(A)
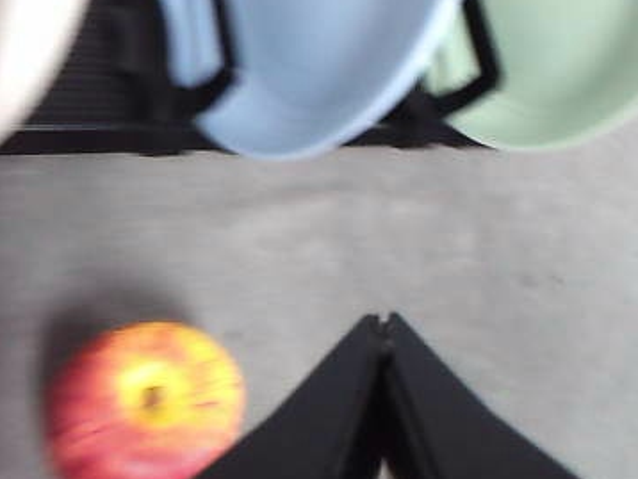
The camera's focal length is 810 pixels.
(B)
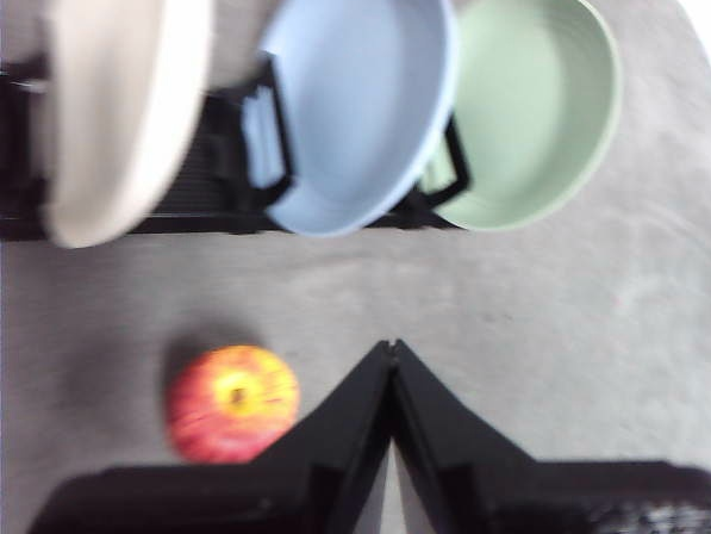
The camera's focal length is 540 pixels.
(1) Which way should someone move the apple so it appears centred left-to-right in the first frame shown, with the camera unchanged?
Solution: right
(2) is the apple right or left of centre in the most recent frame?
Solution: left
